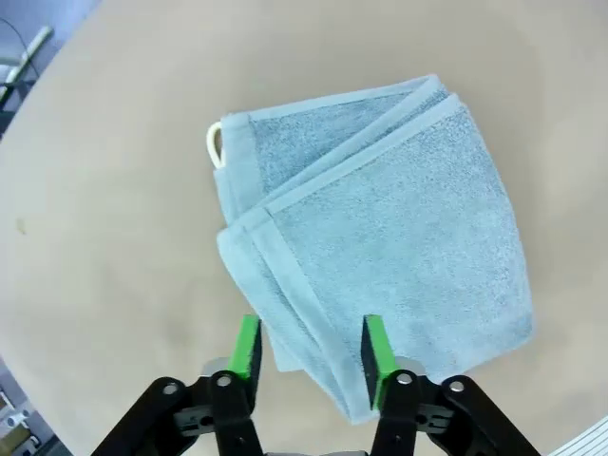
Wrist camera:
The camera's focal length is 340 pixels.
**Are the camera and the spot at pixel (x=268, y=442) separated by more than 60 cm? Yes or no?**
no

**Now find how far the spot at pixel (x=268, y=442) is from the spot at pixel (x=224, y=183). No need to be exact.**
24 cm

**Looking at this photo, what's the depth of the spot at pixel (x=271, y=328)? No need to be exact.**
25 cm

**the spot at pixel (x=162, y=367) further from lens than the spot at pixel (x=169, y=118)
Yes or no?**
yes

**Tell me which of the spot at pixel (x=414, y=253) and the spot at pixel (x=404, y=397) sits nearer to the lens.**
the spot at pixel (x=404, y=397)

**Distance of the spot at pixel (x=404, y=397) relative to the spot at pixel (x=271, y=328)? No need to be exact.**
17 cm

